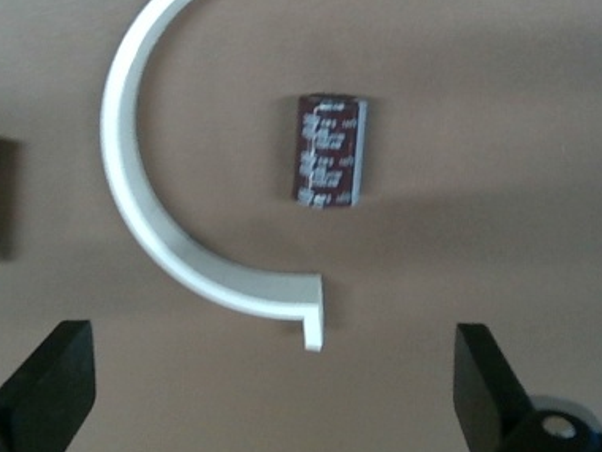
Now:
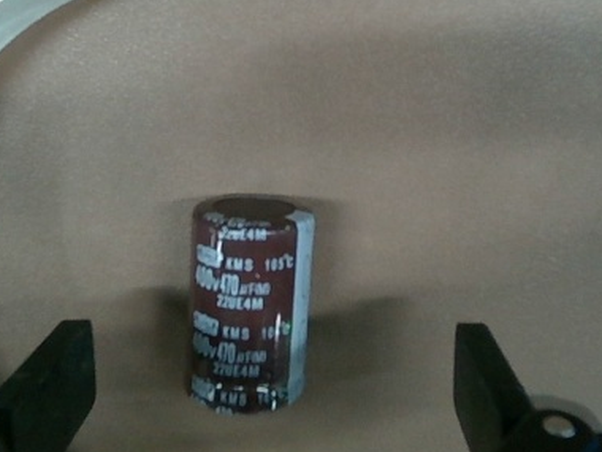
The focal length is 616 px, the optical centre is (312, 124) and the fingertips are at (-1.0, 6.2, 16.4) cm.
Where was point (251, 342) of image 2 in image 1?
[334, 166]
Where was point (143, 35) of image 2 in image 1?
out of view
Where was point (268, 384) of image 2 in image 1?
[342, 193]
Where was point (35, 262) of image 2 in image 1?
[201, 131]
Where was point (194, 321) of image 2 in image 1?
[300, 158]
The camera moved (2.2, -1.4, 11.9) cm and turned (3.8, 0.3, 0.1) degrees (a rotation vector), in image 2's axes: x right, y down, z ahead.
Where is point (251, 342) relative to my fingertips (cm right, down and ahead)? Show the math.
Same point in image 1: (334, 166)
Lens distortion: small
Corrected for the turn = (334, 166) rotated by (-3.8, -0.3, -0.1) degrees = (331, 207)
Parallax in y = 207 - 342 = -135 px
Pixels from centre = 207 - 124 = 83 px
Depth = (focal length * move down - pixels from centre * move ahead) / parallax = (616 * (-1.4) - 83 * 11.9) / (-135) = (-862.4 - 987.7) / (-135) = -1850.1 / (-135) = 13.7 cm
Right of the camera = (x - centre x) * depth / focal length = (251 - 312) * 13.7 / 616 = -1.4 cm
Down from the camera = (y - centre y) * depth / focal length = (342 - 124) * 13.7 / 616 = 4.8 cm
From the fingertips = (right, down, depth) - fingertips = (-1.4, 4.8, 13.7) - (-1.0, 6.2, 16.4) = (-0.4, -1.4, -2.7) cm
Between the fingers? maybe
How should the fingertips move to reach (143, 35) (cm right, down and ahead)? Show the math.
Same point in image 1: out of view, so can't triangulate
Depth ≈ 15.9 cm
Right of the camera = (x - centre x) * depth / focal length = (143 - 312) * 15.9 / 616 = -4.4 cm
Down from the camera = (y - centre y) * depth / focal length = (35 - 124) * 15.9 / 616 = -2.3 cm
From the fingertips = (right, down, depth) - fingertips = (-4.4, -2.3, 15.9) - (-1.0, 6.2, 16.4) = (-3.4, -8.5, -0.5) cm
Between the fingers? no
